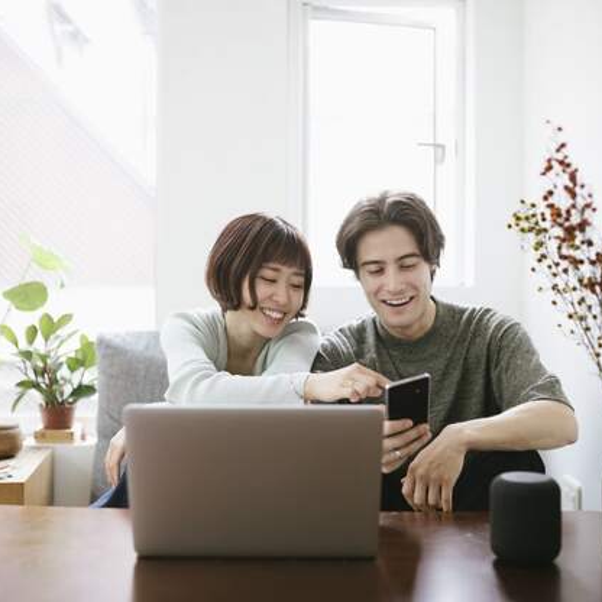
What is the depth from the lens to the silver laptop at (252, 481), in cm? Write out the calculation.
Opposite edges: (127, 481), (379, 481)
Actual size across the view ≈ 33.3 cm
Size in the image = 379 − 127 = 252 px
Focal length ≈ 920 px
Depth = focal length × actual size / size in the image = 920 × 33.3 / 252 = 121.6 cm
